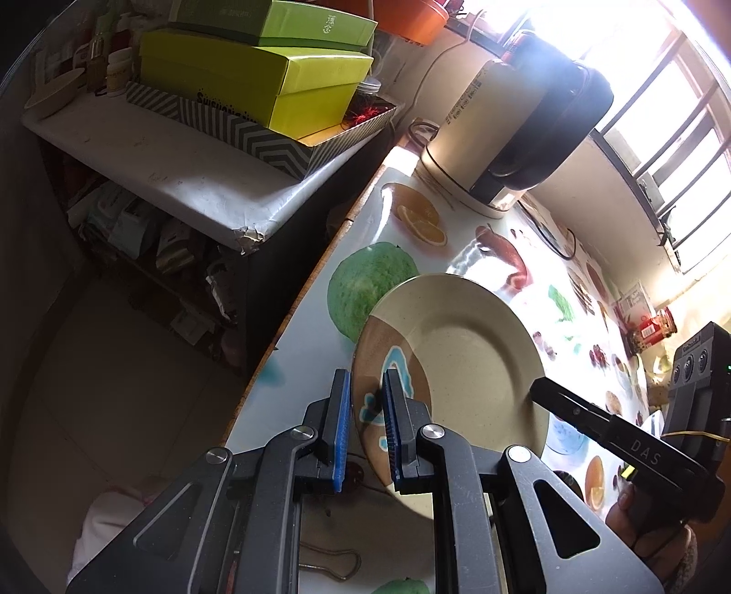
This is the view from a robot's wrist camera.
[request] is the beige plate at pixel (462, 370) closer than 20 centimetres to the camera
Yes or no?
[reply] yes
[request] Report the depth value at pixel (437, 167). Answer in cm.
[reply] Its depth is about 30.2 centimetres.
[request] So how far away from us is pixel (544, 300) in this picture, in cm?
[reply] It's 28.6 centimetres away.
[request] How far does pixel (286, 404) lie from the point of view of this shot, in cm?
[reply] 13.8 centimetres.
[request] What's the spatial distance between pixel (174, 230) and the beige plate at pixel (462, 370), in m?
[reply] Roughly 0.467 metres in a straight line.
